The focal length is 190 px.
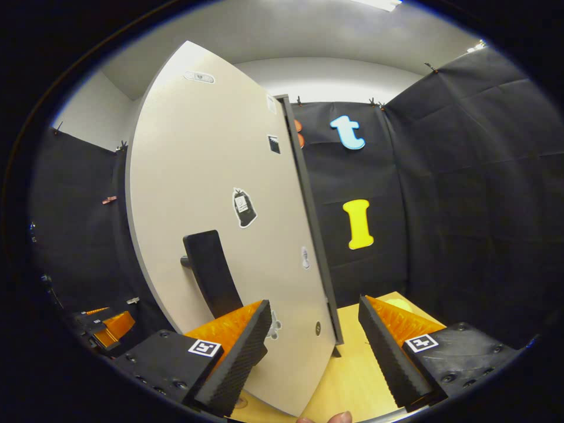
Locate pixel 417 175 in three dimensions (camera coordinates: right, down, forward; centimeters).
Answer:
(63.7, -20.4, 70.8)

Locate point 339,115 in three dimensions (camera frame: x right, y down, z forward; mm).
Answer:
(289, -593, 855)

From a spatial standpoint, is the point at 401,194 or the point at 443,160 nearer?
the point at 443,160

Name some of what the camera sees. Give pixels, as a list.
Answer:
- dark handle [211,273]

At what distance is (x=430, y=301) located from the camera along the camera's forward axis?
64.1cm

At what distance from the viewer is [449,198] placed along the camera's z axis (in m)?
0.538

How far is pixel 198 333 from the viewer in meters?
0.081

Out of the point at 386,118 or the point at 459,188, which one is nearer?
the point at 459,188

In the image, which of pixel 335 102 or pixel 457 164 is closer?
pixel 457 164

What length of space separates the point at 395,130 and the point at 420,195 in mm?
428

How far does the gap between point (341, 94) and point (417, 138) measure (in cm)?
59.1

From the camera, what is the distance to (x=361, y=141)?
843 millimetres

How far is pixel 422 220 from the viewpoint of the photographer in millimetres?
715

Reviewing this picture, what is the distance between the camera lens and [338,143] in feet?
2.776

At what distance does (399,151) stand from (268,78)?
998 millimetres

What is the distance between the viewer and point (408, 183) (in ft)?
2.561

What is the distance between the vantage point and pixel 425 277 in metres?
0.703

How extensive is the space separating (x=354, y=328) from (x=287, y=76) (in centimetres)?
161.0
